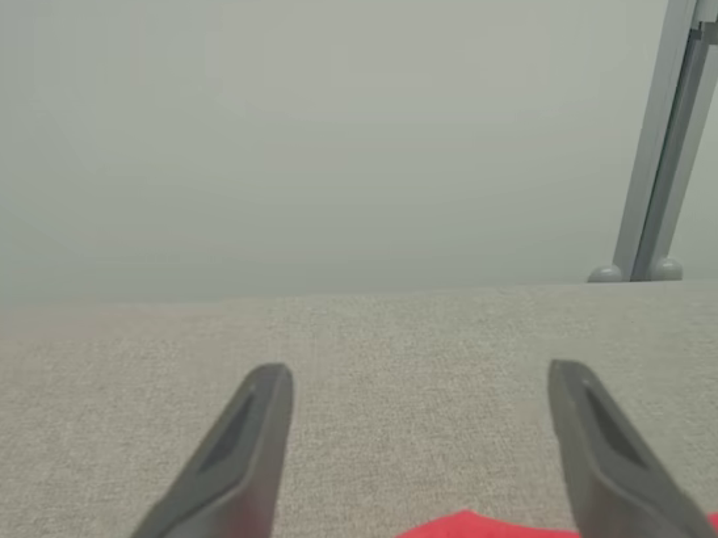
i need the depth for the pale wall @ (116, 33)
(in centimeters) I'd say 55.5 centimeters.
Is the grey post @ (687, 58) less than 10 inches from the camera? no
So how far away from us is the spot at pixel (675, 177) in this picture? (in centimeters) 66.1 centimeters, roughly.
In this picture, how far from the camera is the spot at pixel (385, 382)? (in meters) It's 0.286 meters away.
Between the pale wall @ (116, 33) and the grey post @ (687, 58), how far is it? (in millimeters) Best guess: 514 millimeters.
